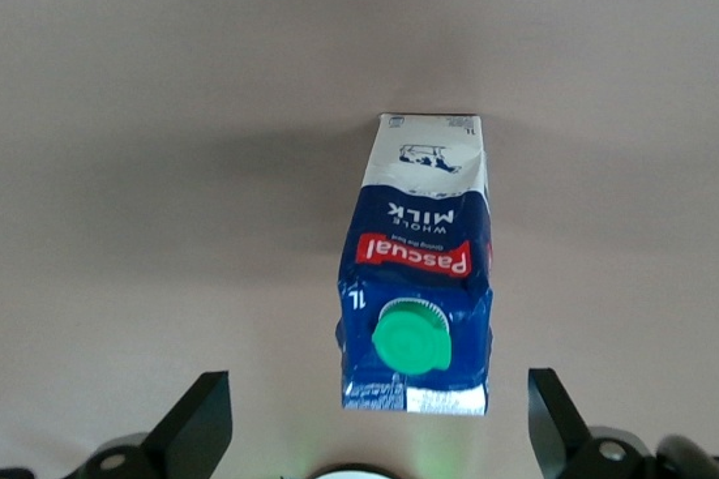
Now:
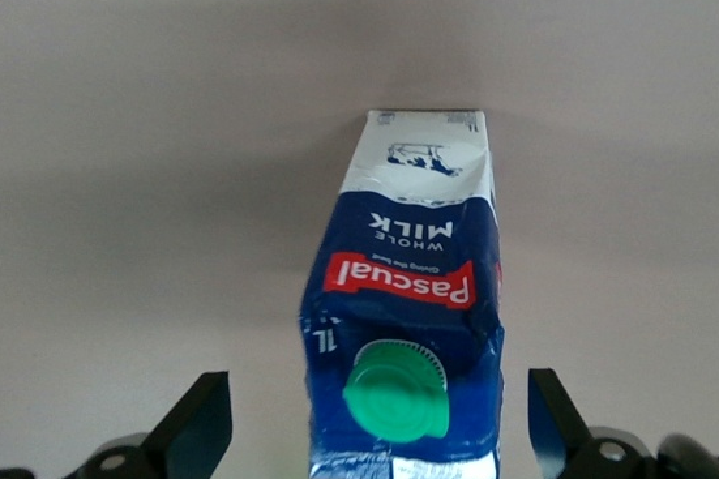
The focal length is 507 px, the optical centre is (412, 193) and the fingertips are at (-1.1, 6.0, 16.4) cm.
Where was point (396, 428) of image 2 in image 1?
[411, 364]
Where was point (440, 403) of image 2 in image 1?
[444, 346]
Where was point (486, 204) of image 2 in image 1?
[480, 196]
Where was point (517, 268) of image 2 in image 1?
[508, 250]
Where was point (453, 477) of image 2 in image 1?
[452, 404]
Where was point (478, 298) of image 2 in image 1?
[473, 269]
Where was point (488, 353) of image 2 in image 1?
[480, 308]
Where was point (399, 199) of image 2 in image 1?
[410, 191]
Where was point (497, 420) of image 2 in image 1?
[487, 361]
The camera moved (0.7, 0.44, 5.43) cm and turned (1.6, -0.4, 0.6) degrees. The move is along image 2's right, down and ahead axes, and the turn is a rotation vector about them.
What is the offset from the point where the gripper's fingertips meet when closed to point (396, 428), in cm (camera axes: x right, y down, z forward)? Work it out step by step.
Match in image 1: (411, 364)
Lens distortion: small
Without the rotation = (411, 364) rotated by (-1.6, 0.4, -0.6) degrees = (416, 380)
Parallax in y = 380 - 428 = -48 px
Pixels from centre = 380 - 193 = 187 px
Depth = (focal length · move down - pixels from centre · move ahead) / parallax = (507 · 0.44 - 187 · 5.43) / (-48) = (223.08 - 1015.41) / (-48) = -792.33 / (-48) = 16.5 cm
Right of the camera = (x - centre x) · depth / focal length = (396 - 412) · 16.5 / 507 = -0.5 cm
Down from the camera = (y - centre y) · depth / focal length = (428 - 193) · 16.5 / 507 = 7.6 cm
From the fingertips = (right, down, depth) - fingertips = (-0.5, 7.6, 16.5) - (-1.1, 6.0, 16.4) = (0.6, 1.6, 0.1) cm
Would closing now pinch that exact spot? no
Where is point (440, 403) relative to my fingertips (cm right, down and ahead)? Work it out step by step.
Match in image 1: (444, 346)
Lens distortion: small
Without the rotation = (444, 346) rotated by (-1.6, 0.4, -0.6) degrees = (450, 361)
Parallax in y = 361 - 403 = -42 px
Pixels from centre = 361 - 193 = 168 px
Depth = (focal length · move down - pixels from centre · move ahead) / parallax = (507 · 0.44 - 168 · 5.43) / (-42) = (223.08 - 912.24) / (-42) = -689.16 / (-42) = 16.4 cm
Right of the camera = (x - centre x) · depth / focal length = (440 - 412) · 16.4 / 507 = 0.9 cm
Down from the camera = (y - centre y) · depth / focal length = (403 - 193) · 16.4 / 507 = 6.8 cm
From the fingertips = (right, down, depth) - fingertips = (0.9, 6.8, 16.4) - (-1.1, 6.0, 16.4) = (2.0, 0.8, 0.0) cm
Would closing now pinch that exact spot? yes
